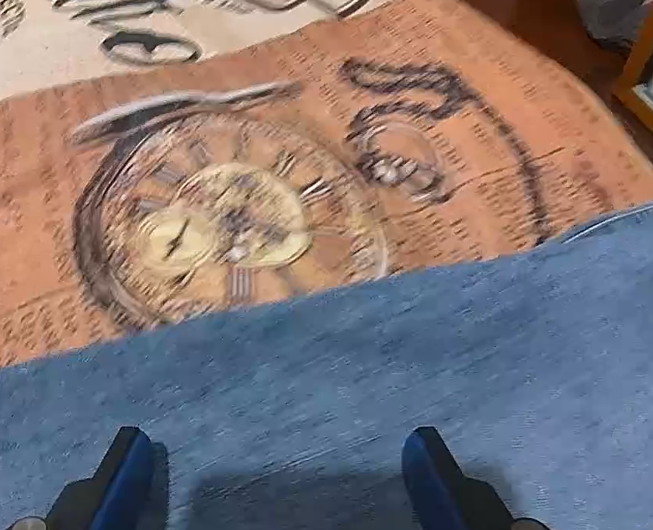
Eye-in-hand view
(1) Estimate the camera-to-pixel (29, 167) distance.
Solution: 19.3cm, roughly.
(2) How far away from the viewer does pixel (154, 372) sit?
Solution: 12.7cm.
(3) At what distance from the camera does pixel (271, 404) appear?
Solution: Roughly 12.4cm.
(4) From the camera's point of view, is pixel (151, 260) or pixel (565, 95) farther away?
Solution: Pixel (565, 95) is more distant.
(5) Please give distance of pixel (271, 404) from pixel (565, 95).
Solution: Estimated: 26.9cm.
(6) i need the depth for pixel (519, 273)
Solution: About 16.3cm from the camera.
